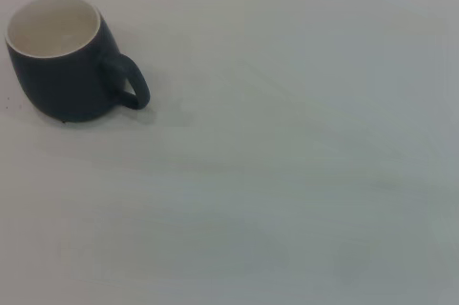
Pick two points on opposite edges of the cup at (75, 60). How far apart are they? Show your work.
Real size: about 9.7 cm
Opposite edges: (26, 95), (112, 36)
Apparent size = sqrt((112 - 26)^2 + (95 - 36)^2) = 104 px
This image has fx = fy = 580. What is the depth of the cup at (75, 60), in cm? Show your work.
Distance = focal length * real size / apparent size = 580 * 9.7 / 104 = 54.1 cm
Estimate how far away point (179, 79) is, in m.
0.60
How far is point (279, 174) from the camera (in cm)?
54.6
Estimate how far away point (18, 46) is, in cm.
49.6
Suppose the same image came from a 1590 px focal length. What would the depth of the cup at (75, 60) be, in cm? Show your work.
Distance = focal length * real size / apparent size = 1590 * 9.7 / 104 = 148.3 cm
